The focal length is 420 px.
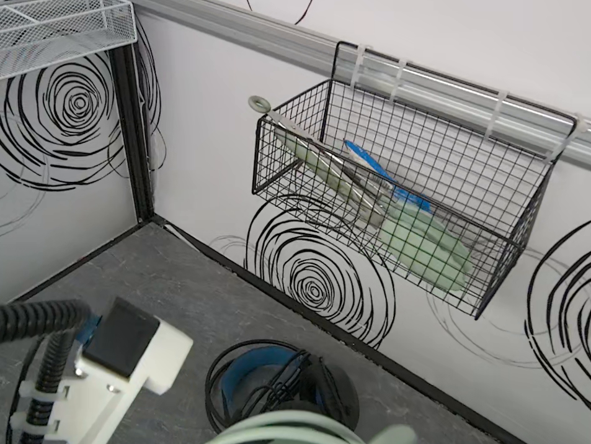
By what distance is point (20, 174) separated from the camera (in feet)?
2.252

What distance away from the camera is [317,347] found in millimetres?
695

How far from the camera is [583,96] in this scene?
0.424 meters

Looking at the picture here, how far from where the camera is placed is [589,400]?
21.70 inches

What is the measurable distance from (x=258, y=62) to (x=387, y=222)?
1.177 ft

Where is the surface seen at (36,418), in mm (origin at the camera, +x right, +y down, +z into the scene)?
(-122, 87, 184)

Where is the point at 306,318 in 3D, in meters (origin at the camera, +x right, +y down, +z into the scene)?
(0.018, 0.173, 0.771)

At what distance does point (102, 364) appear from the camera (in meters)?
0.191

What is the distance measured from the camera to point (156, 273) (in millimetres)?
779

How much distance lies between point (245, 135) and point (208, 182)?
5.95 inches

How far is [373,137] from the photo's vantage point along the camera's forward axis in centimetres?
53.6

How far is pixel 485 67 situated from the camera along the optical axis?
461mm

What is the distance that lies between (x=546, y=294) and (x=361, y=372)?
288mm

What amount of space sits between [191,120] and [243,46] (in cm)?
18.9

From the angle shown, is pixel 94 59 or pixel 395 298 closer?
pixel 395 298

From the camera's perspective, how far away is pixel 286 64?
2.009 ft

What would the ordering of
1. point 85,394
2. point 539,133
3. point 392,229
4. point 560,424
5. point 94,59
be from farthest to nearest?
point 94,59
point 560,424
point 539,133
point 392,229
point 85,394

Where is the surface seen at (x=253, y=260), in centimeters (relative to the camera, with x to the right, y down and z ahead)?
(-8.7, 7.6, 82.9)

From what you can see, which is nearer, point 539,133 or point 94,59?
point 539,133

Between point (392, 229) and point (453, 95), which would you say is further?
point (453, 95)

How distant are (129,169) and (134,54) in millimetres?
219

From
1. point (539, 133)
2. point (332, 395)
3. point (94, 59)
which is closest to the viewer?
point (539, 133)

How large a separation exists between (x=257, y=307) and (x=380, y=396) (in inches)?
10.08
